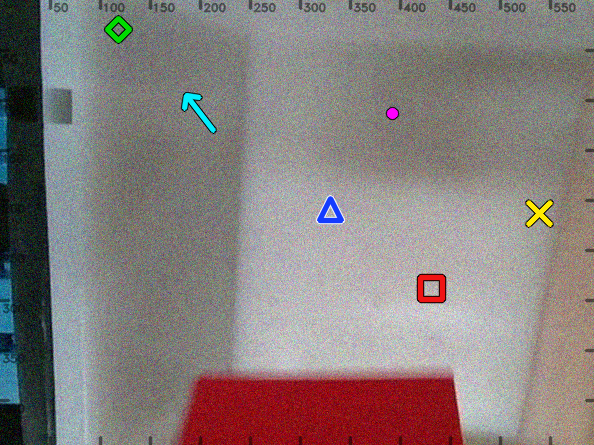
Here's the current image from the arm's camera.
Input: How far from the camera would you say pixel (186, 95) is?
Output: Its depth is about 150 millimetres.
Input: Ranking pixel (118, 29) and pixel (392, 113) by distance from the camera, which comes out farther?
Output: pixel (392, 113)
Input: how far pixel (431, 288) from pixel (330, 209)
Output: Roughly 40 millimetres.
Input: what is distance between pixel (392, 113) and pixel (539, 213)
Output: 51 millimetres or so.
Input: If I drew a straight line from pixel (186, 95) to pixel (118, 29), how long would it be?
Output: 31 millimetres
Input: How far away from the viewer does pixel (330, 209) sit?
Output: Somewhere near 181 millimetres.
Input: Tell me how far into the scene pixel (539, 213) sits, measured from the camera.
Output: About 161 millimetres from the camera.
